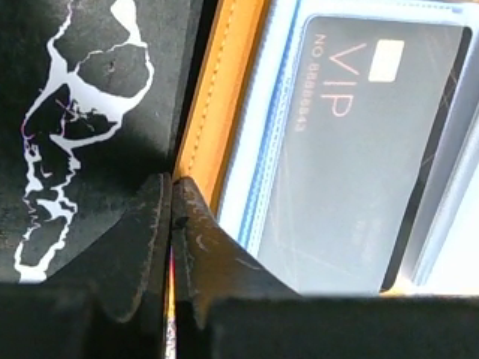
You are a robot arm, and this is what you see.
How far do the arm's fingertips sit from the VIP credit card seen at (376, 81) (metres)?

0.060

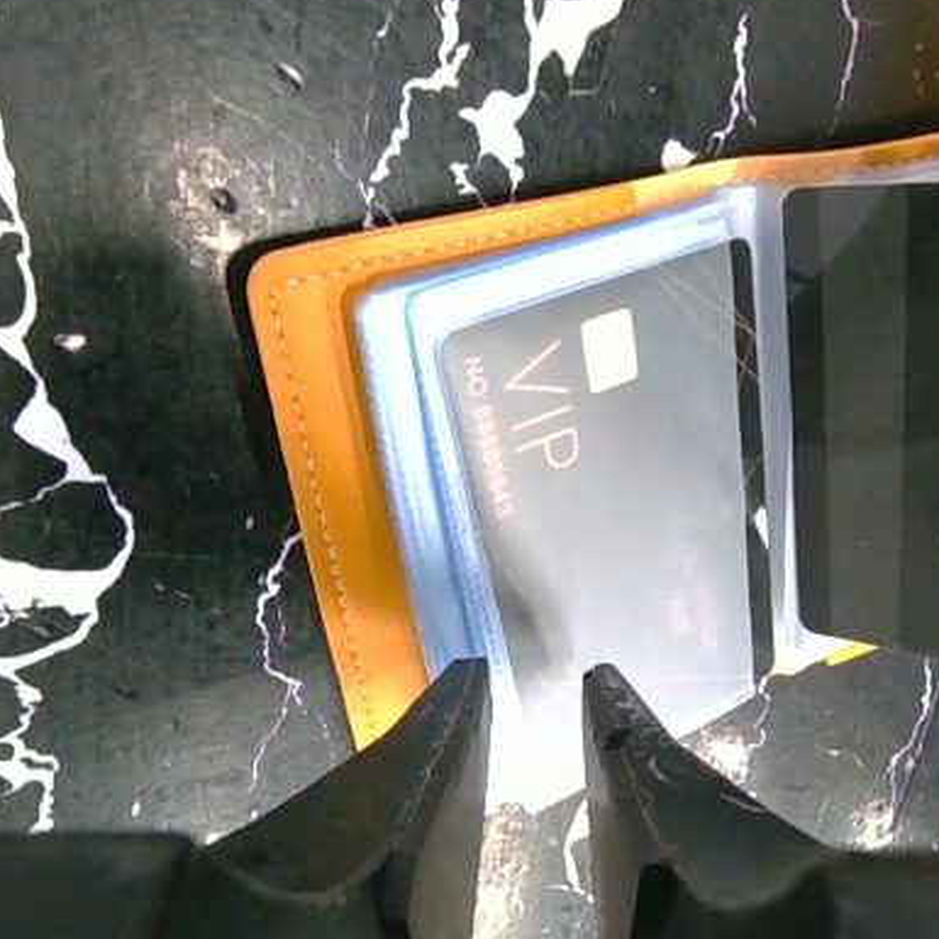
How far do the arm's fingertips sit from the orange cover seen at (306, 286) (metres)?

0.067

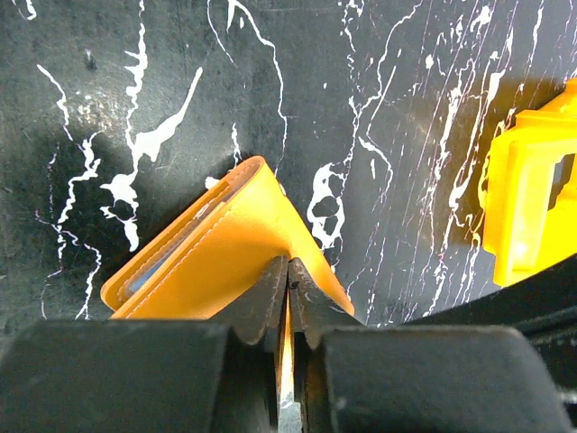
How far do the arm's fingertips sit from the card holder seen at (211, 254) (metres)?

0.038

